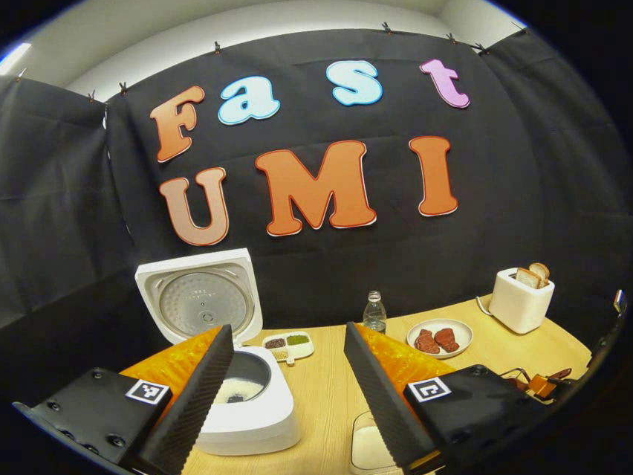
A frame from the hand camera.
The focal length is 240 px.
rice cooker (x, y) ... (242, 407)
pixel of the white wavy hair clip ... No white wavy hair clip in this image.
